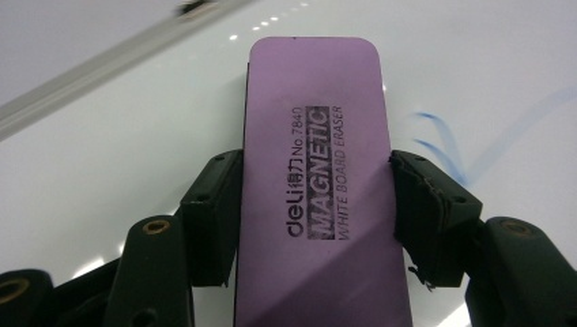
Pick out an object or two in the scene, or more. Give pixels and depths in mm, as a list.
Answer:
- purple whiteboard eraser (316, 198): 85 mm

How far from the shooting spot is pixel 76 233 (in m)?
0.123

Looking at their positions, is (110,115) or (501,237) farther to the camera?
(110,115)

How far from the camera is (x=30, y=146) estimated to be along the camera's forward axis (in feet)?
0.448

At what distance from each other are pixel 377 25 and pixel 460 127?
6.7 centimetres

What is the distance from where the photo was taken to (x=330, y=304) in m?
0.076

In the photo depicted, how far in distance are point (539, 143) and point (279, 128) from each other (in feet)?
0.391

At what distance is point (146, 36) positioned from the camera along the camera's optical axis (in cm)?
15.5

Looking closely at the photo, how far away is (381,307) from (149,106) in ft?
0.425

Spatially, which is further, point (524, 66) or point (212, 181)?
point (524, 66)

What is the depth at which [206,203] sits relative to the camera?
6.6 cm

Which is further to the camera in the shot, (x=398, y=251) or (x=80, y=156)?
(x=80, y=156)

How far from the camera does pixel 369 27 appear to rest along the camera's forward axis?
15.3cm

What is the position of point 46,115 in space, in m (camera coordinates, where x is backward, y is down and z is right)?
(-0.142, -0.024, -0.117)

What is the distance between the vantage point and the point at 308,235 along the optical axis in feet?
0.268

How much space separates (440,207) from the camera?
66 mm

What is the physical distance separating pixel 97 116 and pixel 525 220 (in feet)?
0.638

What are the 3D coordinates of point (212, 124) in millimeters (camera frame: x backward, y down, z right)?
(-137, -18, -35)
